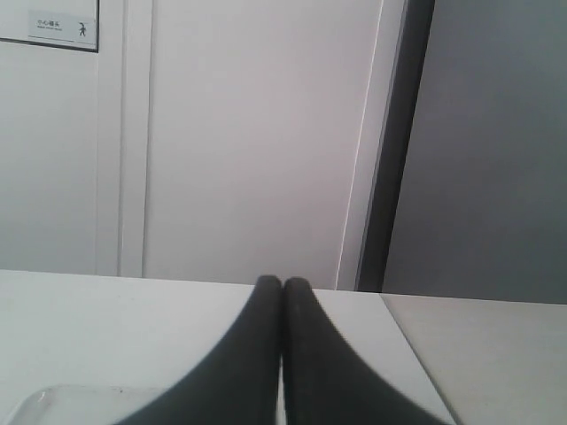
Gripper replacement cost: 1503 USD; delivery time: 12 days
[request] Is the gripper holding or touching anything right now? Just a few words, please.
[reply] Nothing that I can see
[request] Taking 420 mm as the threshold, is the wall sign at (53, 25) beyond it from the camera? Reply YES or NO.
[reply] YES
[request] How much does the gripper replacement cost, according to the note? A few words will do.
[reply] 1503 USD
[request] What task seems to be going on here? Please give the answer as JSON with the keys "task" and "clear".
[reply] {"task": null, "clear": false}
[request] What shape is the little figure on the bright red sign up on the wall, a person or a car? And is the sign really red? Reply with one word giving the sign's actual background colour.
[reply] White
